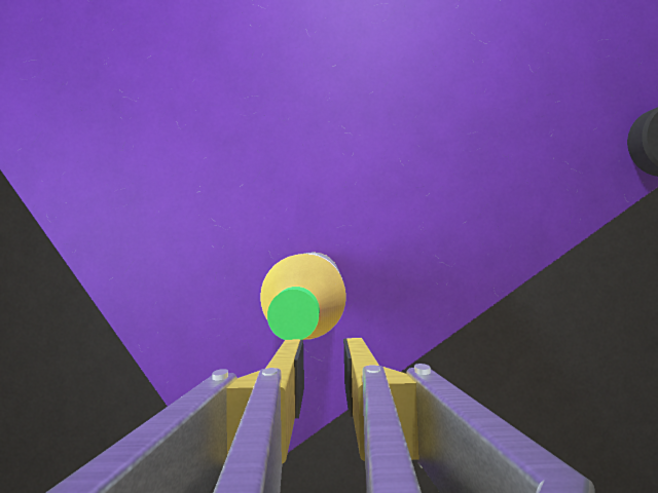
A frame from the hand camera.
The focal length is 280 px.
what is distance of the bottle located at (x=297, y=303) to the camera 6.3 inches
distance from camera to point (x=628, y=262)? 46.5 inches
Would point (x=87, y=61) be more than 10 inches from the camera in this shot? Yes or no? Yes
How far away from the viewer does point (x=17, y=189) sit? 14.3 inches
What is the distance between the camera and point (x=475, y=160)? 14.3 inches
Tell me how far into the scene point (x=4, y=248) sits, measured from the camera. 46.9 inches
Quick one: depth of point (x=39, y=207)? 14.3 inches
